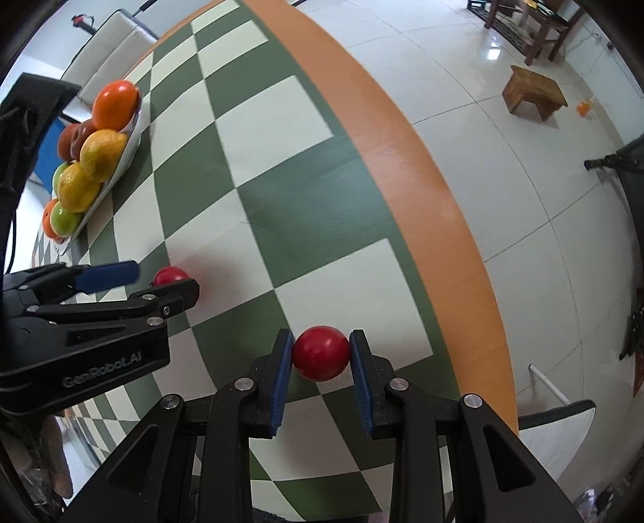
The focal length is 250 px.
**If I'm looking through this camera, how far away is the point at (333, 134)? Use centimetres.**
About 14.0 centimetres

**If I'm looking through this camera, how far away is the point at (307, 196)? Use centimetres.**
About 14.4 centimetres

**If I'm looking through this camera, how far away is the point at (461, 199)? Use centimetres.**
About 13.8 centimetres

**If I'm looking through this camera, how far away is the point at (251, 222)? Use centimetres.**
About 15.2 centimetres

**If I'm looking through this camera, how far away is the point at (273, 169)? Use centimetres.**
About 15.0 centimetres

**If I'm looking through this camera, how far away is the point at (431, 163)? Use centimetres.**
About 12.7 centimetres

**Can you measure the point at (251, 222) to the point at (362, 344)? Use centimetres.**
About 10.2 centimetres

**If I'm looking through this camera, how far away is the point at (362, 344)? Use centimetres.**
About 10.3 centimetres

